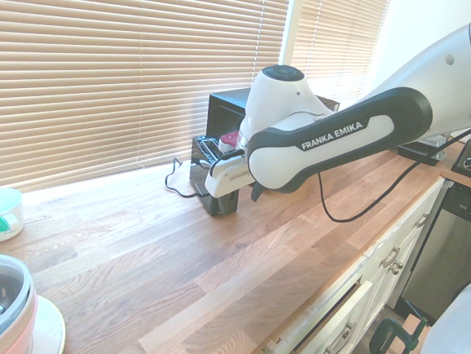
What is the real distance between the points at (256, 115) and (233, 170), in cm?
11.6
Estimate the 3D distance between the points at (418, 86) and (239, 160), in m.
0.342
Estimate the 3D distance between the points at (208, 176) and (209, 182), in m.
0.011
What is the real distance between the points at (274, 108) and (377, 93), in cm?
18.6
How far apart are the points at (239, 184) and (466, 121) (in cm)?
40.5
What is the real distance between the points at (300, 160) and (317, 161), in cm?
2.3
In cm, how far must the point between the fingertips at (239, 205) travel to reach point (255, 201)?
4.1
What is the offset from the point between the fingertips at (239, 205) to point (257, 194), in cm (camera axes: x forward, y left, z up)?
0.0, -4.3, 2.6
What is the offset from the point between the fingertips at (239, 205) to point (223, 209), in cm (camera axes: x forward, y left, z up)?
-4.9, 3.0, 0.0
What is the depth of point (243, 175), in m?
0.631
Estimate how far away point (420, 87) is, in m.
0.343
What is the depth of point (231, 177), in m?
0.612
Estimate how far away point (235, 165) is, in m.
0.595
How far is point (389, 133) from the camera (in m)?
0.359
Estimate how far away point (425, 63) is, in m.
0.350
